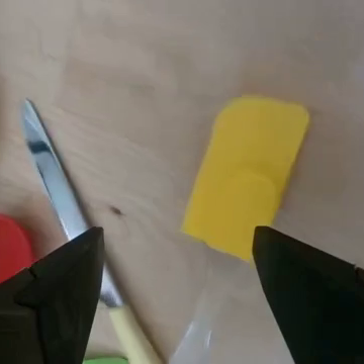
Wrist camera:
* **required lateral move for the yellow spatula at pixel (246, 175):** right
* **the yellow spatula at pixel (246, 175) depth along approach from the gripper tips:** 19 mm
